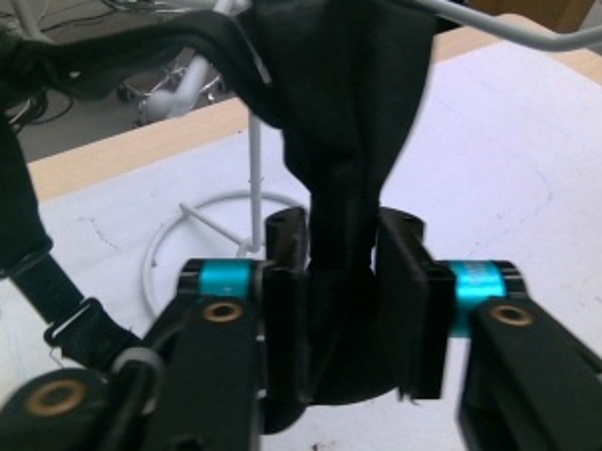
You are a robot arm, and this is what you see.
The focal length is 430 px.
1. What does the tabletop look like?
White with a light wood edge
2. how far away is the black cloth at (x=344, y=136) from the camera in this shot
9.0 centimetres
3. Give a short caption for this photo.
Robot gripper holding black fabric
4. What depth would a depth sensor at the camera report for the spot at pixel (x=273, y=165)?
35.8 centimetres
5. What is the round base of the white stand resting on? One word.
Table
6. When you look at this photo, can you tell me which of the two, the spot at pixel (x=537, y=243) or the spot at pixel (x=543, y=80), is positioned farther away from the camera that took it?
The spot at pixel (x=543, y=80)
